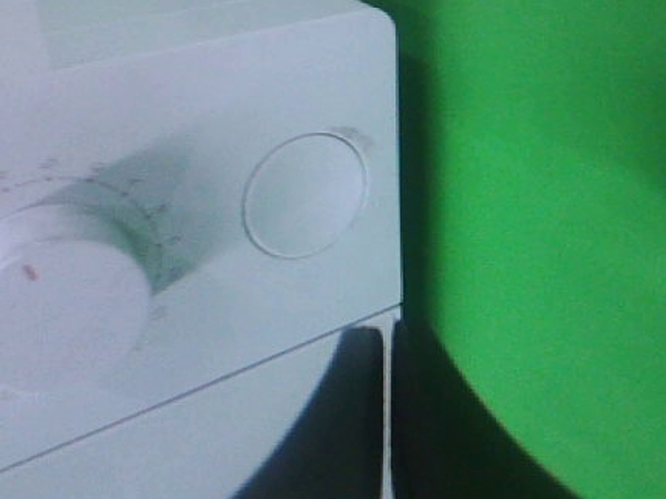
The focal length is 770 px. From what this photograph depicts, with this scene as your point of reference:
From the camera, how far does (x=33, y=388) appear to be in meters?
0.167

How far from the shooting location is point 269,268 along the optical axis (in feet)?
0.643

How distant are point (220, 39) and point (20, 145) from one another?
0.154 ft

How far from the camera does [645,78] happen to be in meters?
0.140

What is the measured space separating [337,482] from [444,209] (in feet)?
0.484

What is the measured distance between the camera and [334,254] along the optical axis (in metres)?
0.203

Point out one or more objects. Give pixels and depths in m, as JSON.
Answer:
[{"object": "button", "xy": [305, 195], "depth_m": 0.190}]

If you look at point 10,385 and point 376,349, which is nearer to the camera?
point 376,349

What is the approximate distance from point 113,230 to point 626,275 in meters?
0.107

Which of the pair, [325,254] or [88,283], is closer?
[88,283]

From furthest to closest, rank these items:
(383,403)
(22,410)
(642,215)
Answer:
(22,410)
(642,215)
(383,403)

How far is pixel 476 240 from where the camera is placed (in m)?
0.206

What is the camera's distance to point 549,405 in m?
0.195

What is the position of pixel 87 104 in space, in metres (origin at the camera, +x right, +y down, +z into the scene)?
(-0.050, -0.030, 0.159)

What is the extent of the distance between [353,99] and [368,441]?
0.114m

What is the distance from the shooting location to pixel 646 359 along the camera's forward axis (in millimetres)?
159

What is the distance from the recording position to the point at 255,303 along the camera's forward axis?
200 mm

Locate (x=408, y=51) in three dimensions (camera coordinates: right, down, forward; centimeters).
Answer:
(2.1, -5.6, 21.3)
